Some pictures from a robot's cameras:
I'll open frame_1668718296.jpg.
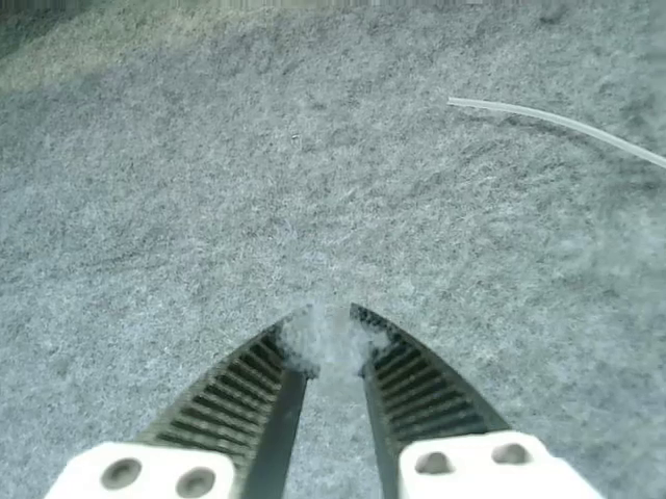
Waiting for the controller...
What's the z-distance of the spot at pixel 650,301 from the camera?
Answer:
16.4 centimetres
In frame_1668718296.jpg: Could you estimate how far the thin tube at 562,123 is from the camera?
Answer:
18.9 centimetres
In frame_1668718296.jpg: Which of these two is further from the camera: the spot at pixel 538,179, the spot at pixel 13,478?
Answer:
the spot at pixel 13,478
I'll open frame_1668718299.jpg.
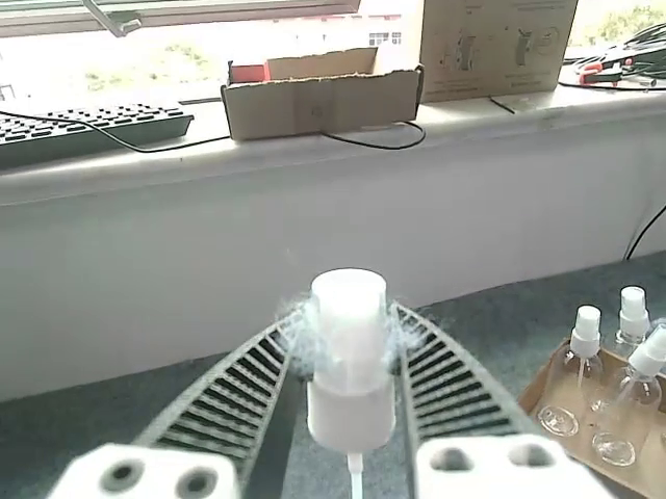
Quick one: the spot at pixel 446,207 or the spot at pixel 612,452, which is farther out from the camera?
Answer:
the spot at pixel 446,207
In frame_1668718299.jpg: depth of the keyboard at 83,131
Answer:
40.9 centimetres
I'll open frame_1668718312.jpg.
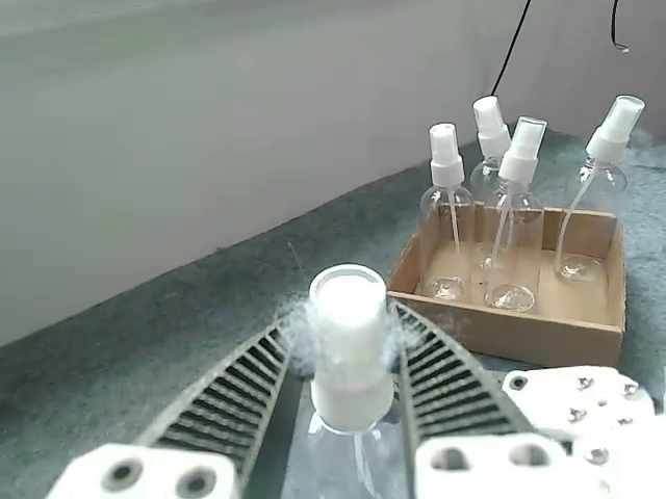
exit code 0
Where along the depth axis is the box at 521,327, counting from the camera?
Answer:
30.7 centimetres
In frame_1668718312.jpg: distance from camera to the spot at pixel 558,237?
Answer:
41.4 centimetres
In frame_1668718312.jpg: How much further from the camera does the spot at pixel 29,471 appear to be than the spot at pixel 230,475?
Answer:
23.3 centimetres
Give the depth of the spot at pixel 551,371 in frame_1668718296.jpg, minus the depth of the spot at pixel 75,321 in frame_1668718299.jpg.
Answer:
-34.2 centimetres
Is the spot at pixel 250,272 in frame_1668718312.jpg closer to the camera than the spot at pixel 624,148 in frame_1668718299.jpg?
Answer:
yes
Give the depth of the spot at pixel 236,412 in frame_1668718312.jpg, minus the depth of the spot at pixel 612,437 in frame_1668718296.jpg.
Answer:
-6.0 centimetres
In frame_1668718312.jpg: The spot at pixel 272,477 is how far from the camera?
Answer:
9.4 centimetres
